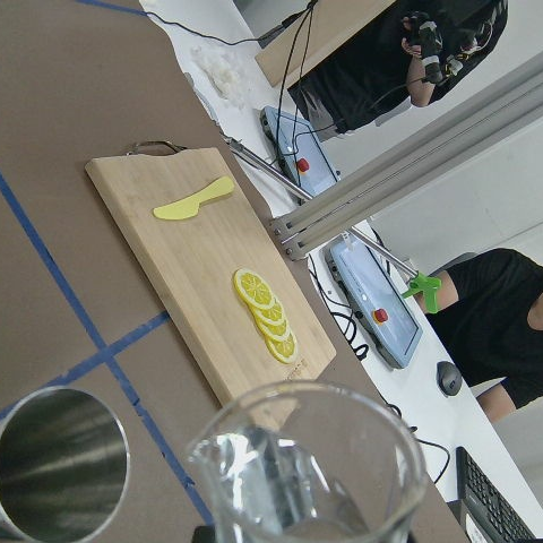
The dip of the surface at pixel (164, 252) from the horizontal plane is 1°.
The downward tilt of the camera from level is 30°.
